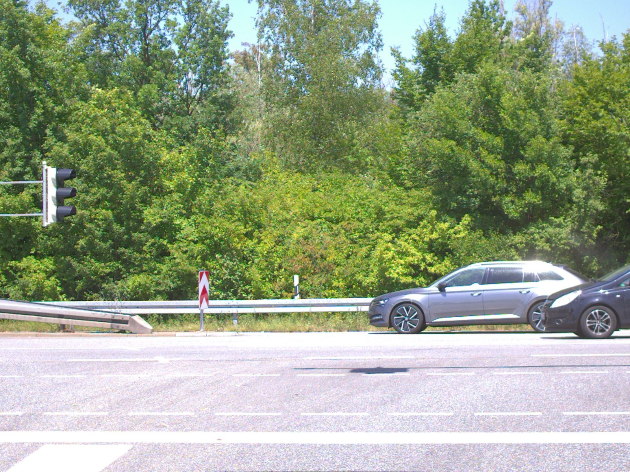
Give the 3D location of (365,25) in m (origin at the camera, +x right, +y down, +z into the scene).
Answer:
(1.65, -6.78, 43.68)

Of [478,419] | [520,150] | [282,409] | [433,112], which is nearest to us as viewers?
[478,419]

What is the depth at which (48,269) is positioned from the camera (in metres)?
36.1

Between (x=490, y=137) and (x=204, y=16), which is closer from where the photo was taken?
(x=490, y=137)

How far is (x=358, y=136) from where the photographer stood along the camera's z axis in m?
45.4

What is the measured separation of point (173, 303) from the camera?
33412 millimetres

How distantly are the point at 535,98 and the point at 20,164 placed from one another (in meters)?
13.9

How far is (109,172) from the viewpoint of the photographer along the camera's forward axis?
35769 millimetres

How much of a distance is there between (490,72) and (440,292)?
23.5 ft

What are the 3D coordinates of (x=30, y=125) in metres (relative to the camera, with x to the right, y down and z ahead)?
(-8.34, -3.22, 39.46)

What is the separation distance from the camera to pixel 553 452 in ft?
28.9

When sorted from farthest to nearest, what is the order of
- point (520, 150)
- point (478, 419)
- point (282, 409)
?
1. point (520, 150)
2. point (282, 409)
3. point (478, 419)

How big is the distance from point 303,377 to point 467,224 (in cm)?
1943

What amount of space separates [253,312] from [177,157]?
4824 mm

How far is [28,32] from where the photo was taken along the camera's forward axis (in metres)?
37.3

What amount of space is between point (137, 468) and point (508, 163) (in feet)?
82.0

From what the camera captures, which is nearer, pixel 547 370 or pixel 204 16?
pixel 547 370

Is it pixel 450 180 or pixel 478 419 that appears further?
pixel 450 180

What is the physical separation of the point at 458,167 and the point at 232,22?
32.4 feet

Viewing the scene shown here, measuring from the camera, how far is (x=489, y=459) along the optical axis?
859 centimetres

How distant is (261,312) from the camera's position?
34.3 m

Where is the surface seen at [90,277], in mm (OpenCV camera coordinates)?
(-6194, 1143, 37227)

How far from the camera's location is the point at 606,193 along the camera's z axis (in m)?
31.7
